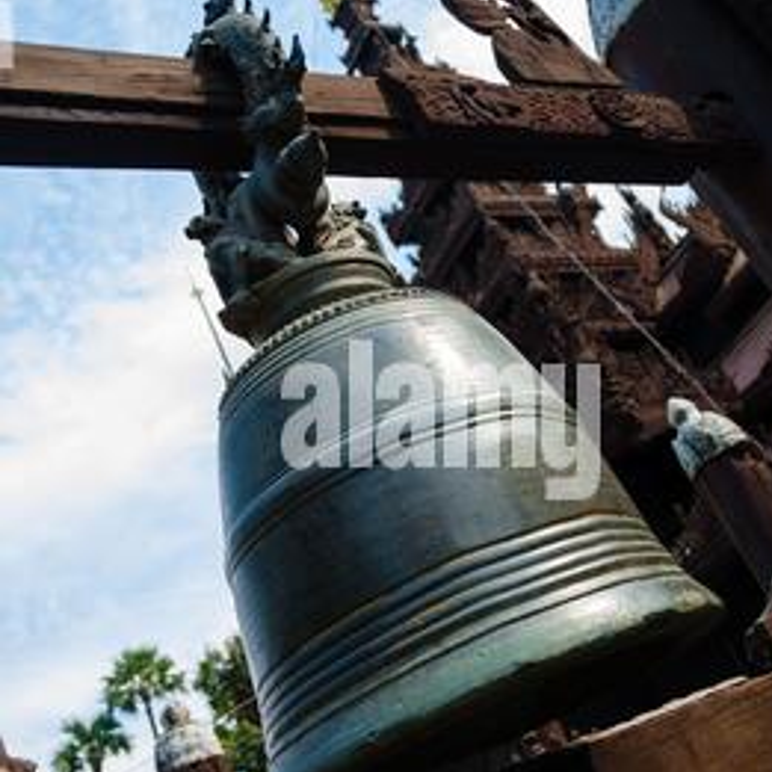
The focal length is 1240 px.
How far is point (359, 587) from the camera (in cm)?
212.1
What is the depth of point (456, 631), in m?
2.049
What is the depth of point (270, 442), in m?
2.308
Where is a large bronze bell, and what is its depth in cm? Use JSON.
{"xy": [374, 527], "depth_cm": 214.4}
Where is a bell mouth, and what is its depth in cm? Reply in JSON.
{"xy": [486, 693], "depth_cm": 198.6}
